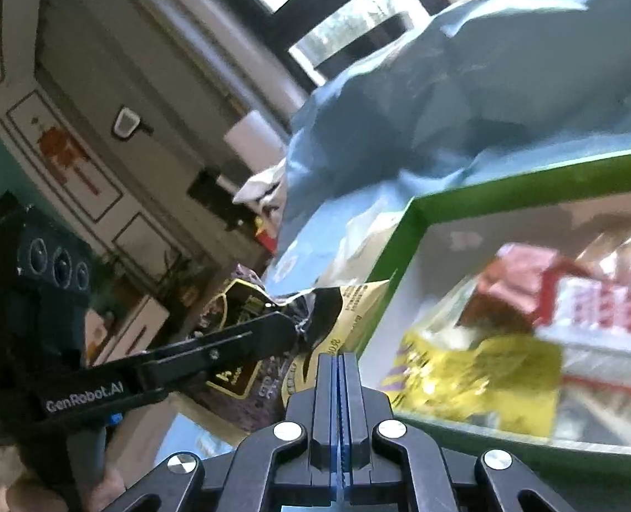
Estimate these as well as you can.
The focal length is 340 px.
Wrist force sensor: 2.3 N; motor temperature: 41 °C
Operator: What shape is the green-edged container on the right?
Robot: It looks rectangular, with straight sides and a square corner.
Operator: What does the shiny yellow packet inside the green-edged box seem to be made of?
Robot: Thin plastic or foil film
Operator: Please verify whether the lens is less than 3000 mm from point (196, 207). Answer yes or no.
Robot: Yes
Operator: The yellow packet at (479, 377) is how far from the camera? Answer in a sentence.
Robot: The camera is 159 mm from the yellow packet at (479, 377).
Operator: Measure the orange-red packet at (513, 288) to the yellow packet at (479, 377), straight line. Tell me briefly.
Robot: Looks like 53 mm.
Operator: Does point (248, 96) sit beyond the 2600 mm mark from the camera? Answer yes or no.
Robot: No
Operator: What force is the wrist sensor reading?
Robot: 2.3 N
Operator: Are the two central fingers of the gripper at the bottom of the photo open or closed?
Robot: They are closed, with the two fingers pressed together.
